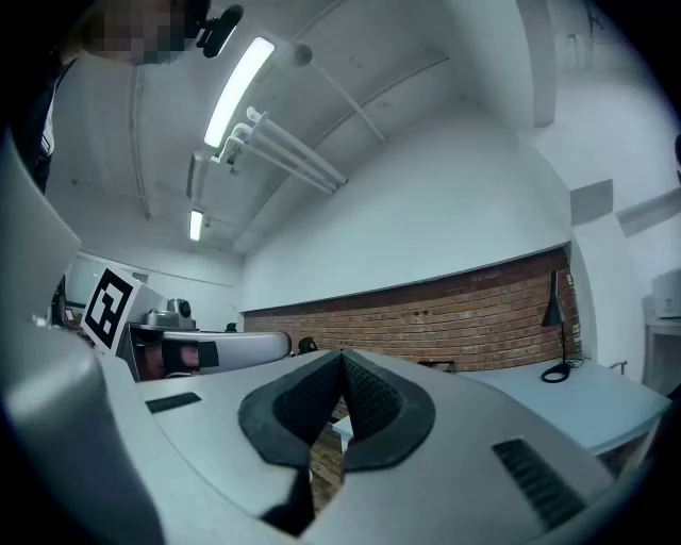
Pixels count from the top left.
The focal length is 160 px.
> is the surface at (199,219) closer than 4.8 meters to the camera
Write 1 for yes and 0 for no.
1
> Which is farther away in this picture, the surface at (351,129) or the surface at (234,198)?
I'd go with the surface at (234,198).
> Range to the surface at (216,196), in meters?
Approximately 1.81 meters.
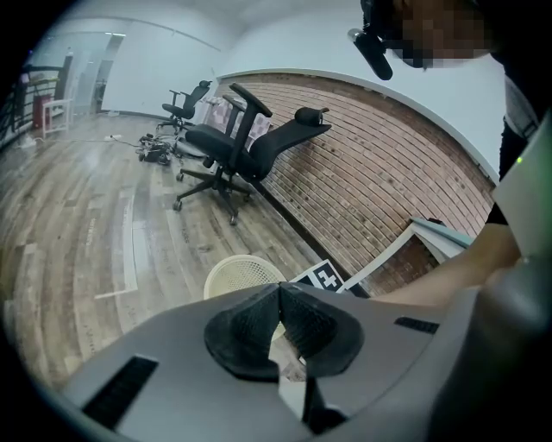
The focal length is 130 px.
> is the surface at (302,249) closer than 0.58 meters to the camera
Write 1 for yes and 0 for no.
0
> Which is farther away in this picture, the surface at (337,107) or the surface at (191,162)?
I'd go with the surface at (191,162).
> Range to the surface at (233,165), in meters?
Approximately 0.64 meters.
